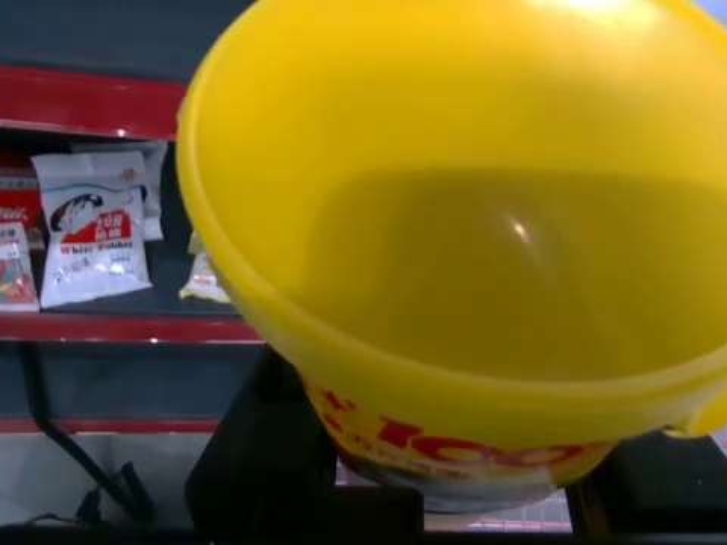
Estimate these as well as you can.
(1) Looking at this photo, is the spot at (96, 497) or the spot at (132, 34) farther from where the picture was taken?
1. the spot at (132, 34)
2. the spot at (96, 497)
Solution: 2.
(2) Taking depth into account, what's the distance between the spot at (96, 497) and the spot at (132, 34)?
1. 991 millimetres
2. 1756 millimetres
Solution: 1.
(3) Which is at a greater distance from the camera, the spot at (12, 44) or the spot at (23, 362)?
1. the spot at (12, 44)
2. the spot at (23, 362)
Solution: 2.
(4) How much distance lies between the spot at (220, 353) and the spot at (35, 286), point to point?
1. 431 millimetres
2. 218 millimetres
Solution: 1.
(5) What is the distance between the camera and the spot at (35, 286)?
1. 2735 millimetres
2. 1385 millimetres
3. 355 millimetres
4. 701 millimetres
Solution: 4.
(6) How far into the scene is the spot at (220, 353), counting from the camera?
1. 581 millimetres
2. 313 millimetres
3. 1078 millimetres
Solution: 3.
